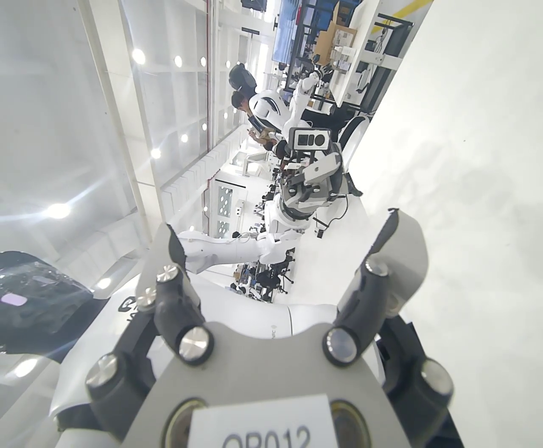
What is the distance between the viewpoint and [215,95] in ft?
17.362

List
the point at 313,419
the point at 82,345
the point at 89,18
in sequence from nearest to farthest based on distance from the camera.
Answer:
the point at 313,419, the point at 82,345, the point at 89,18

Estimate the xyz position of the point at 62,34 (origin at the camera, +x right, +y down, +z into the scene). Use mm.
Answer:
(-2671, -2243, 2319)

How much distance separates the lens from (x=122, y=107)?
129.29 inches

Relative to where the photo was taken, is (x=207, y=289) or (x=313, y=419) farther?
(x=207, y=289)

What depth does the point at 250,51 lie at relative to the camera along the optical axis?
4.977 m

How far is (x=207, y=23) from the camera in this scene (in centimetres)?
445.7

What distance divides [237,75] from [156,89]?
3357 mm

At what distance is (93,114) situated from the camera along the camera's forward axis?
2.980 meters

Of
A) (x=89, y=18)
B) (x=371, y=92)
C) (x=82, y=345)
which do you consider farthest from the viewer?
(x=89, y=18)

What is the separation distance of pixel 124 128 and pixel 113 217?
1.874 m

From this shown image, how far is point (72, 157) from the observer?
9.629ft

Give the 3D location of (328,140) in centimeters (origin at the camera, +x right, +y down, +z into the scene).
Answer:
(9.1, -12.2, 32.1)

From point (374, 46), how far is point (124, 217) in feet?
17.609

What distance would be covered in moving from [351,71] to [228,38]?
540.8 centimetres

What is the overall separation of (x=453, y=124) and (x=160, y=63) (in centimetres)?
512.7

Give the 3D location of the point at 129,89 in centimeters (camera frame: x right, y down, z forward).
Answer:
(-238.8, -203.1, 308.7)

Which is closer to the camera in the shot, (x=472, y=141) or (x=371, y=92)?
(x=472, y=141)

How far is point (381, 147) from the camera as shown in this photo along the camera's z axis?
0.450 m

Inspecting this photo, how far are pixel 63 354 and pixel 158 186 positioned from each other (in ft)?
14.692

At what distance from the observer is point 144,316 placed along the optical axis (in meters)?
0.074

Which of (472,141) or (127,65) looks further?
(127,65)

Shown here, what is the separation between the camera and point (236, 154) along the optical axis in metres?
6.276
